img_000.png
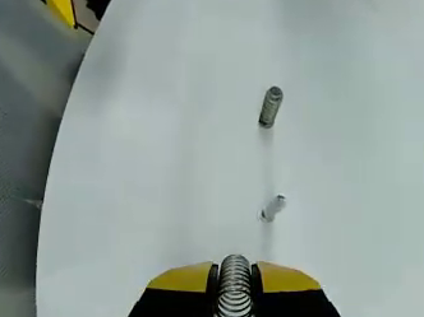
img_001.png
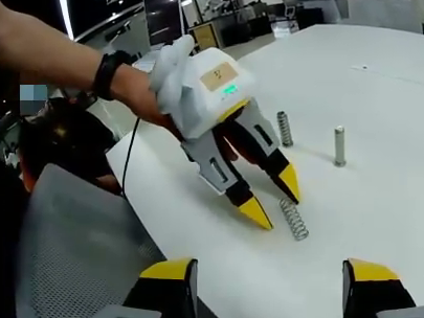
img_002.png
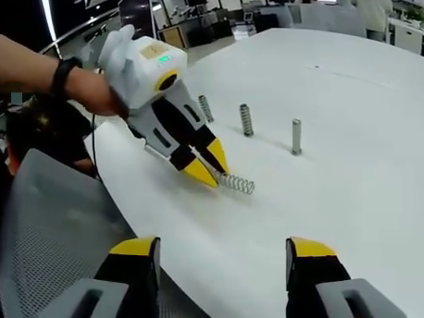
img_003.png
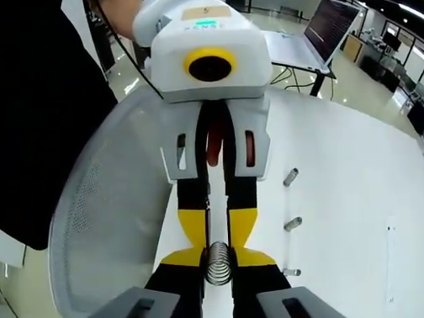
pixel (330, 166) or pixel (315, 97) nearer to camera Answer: Pixel (330, 166).
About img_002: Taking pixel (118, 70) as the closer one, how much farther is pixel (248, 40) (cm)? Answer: 70.6cm.
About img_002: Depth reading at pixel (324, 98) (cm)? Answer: 34.9cm.
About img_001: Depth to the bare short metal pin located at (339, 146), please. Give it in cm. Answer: 23.7cm.
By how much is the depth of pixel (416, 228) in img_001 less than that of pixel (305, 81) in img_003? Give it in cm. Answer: 178.6cm.
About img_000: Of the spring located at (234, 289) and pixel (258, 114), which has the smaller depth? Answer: The spring located at (234, 289).
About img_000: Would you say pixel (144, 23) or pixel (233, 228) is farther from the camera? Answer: Pixel (144, 23).
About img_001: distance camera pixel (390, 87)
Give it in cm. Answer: 33.4cm.
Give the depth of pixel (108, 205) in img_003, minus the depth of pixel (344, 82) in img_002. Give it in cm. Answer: -10.4cm.
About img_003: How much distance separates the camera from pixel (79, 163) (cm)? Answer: 22.2cm.
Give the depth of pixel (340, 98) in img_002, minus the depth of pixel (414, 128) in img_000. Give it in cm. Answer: 6.1cm.
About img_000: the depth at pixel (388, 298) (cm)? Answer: 20.9cm.
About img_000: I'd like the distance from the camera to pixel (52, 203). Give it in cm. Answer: 25.6cm.
